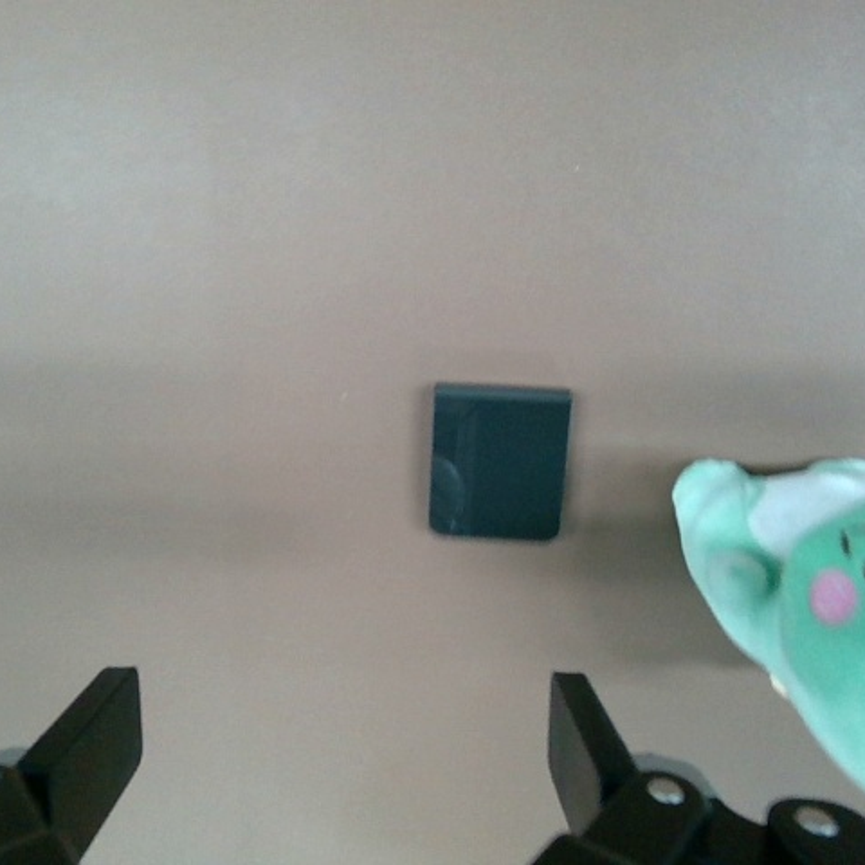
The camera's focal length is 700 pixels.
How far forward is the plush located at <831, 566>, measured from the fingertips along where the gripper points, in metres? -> approximately 0.076 m
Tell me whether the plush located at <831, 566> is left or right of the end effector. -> right
